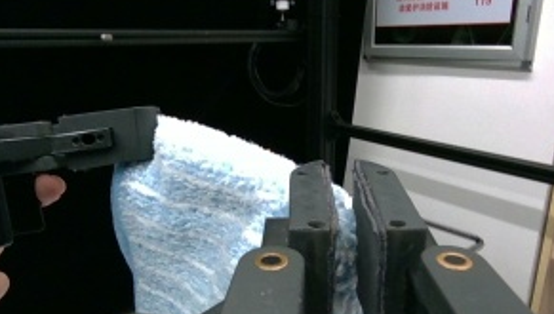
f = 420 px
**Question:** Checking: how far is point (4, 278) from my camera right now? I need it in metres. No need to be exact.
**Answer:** 0.21 metres

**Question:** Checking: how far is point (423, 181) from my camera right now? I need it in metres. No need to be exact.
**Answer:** 1.56 metres

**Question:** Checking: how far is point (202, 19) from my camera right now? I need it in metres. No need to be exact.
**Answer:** 1.29 metres

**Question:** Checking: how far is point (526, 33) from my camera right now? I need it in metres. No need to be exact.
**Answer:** 1.16 metres

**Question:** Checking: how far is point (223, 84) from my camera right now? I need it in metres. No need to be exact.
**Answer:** 1.40 metres

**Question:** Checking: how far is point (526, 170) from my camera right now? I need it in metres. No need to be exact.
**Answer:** 0.97 metres

